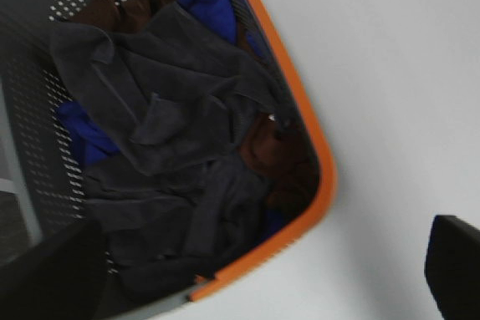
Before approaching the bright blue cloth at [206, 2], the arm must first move 6 cm left and 5 cm up.
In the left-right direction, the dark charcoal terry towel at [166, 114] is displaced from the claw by 10 cm left.
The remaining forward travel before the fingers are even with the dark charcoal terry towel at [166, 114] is 30 cm.
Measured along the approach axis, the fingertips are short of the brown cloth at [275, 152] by 27 cm.
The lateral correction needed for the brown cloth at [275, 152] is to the right.
